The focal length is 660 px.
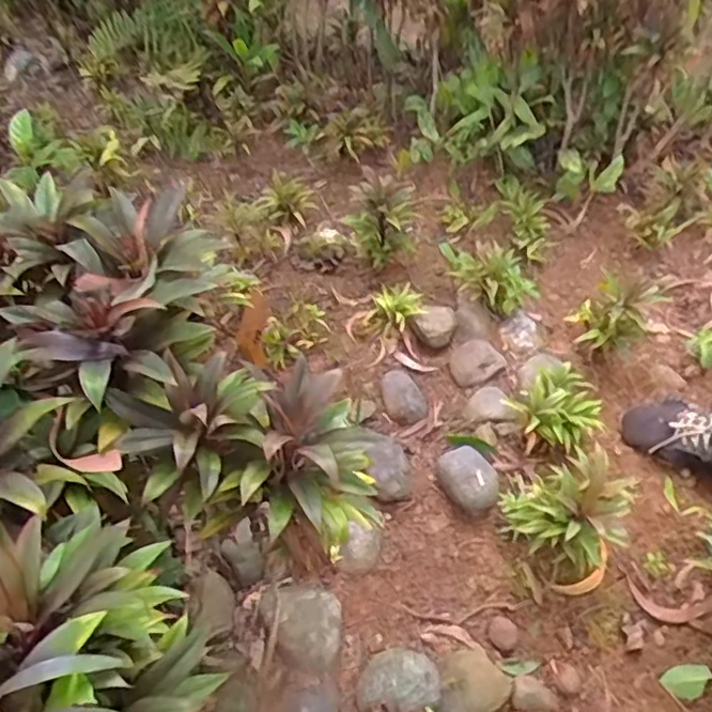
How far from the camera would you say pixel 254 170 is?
165.1 cm

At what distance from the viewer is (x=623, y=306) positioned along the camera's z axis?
110.7 cm

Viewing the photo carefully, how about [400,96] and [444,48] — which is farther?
[400,96]

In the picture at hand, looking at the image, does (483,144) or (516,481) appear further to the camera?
(483,144)

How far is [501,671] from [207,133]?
1.364 m

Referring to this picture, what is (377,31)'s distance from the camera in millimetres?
1906

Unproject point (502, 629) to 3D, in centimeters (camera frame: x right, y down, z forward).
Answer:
(20.0, 37.2, 89.4)

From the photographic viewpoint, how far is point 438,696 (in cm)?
81.5

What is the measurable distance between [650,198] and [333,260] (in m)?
0.752

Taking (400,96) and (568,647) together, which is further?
(400,96)

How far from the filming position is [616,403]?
1149 millimetres

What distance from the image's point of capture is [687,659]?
87.1 cm

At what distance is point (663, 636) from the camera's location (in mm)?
891

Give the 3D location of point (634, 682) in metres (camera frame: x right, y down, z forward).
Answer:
(0.366, 0.430, 0.864)

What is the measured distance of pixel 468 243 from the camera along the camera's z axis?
1463 millimetres

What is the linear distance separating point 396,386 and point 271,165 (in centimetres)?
81.2

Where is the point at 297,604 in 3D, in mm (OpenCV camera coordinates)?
(-76, 322, 851)

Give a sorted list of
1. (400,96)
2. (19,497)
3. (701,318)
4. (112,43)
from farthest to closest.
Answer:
(400,96), (112,43), (701,318), (19,497)

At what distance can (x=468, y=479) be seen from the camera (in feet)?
3.214

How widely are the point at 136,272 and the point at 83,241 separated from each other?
0.048 m

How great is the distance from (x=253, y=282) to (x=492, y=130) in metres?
0.741

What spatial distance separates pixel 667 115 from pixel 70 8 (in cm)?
138.2

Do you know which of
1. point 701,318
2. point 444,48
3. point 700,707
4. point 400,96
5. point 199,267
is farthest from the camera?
point 400,96
